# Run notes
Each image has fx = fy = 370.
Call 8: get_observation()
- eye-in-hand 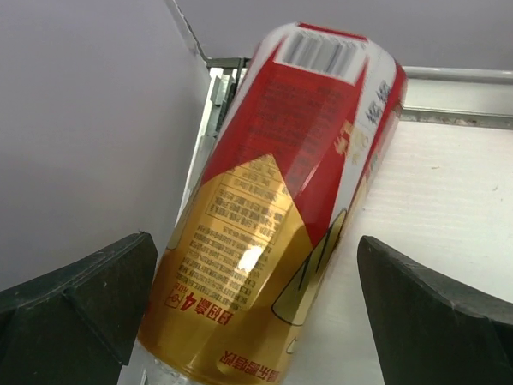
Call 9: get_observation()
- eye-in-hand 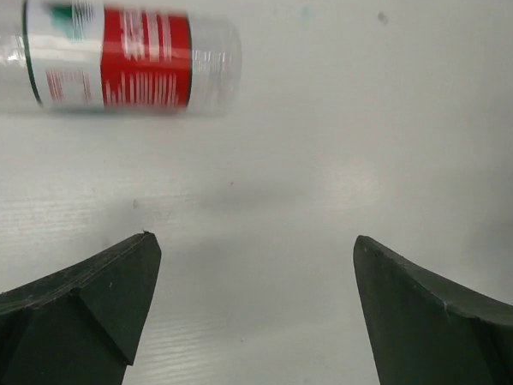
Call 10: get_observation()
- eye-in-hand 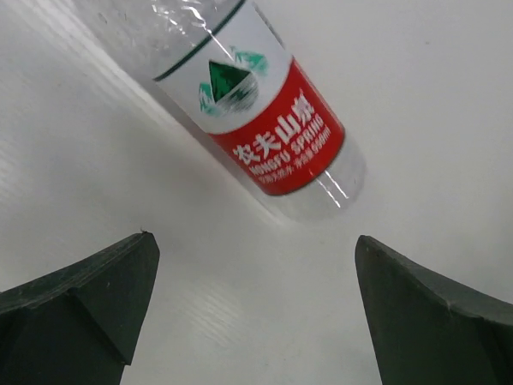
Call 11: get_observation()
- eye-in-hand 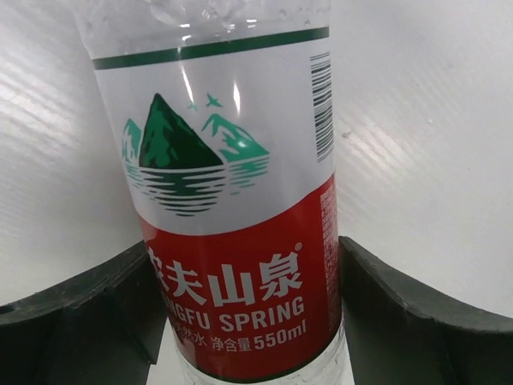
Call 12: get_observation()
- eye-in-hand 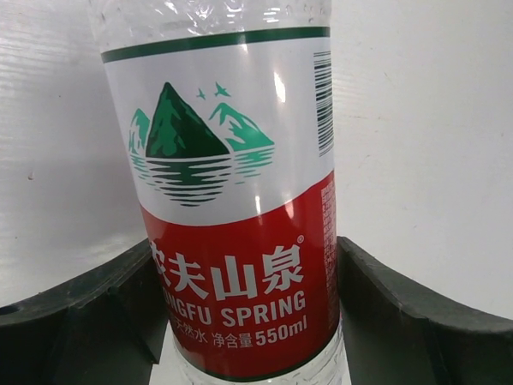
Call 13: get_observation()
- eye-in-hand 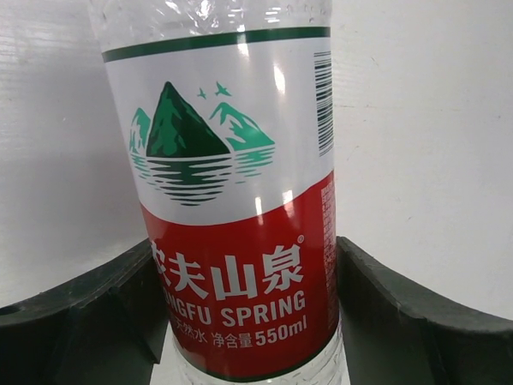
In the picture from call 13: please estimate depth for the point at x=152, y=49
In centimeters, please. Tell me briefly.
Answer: Roughly 7.8 cm.
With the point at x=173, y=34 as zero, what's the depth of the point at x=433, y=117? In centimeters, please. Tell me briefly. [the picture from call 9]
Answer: The point at x=433, y=117 is 13.2 cm farther back.
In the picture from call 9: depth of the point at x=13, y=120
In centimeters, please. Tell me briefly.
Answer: The camera is 25.1 cm from the point at x=13, y=120.
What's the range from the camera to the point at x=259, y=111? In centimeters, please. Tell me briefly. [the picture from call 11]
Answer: Somewhere near 7.9 cm.
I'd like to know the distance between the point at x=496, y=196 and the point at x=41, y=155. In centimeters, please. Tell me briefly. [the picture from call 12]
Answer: My estimate is 35.4 cm.
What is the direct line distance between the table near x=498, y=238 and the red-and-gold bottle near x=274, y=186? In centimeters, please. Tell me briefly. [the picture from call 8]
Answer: Best guess: 11.9 cm.
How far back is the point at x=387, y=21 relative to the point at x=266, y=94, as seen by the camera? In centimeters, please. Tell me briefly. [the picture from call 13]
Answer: 14.2 cm farther.
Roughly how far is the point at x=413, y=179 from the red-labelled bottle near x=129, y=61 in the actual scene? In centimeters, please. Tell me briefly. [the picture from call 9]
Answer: About 27.3 cm apart.
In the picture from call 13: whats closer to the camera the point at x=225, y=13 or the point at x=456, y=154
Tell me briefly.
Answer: The point at x=225, y=13 is closest.
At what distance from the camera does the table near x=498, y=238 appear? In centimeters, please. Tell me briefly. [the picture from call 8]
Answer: Close to 17.2 cm.
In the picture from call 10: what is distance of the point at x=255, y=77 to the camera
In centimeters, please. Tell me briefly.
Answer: Roughly 17.7 cm from the viewpoint.
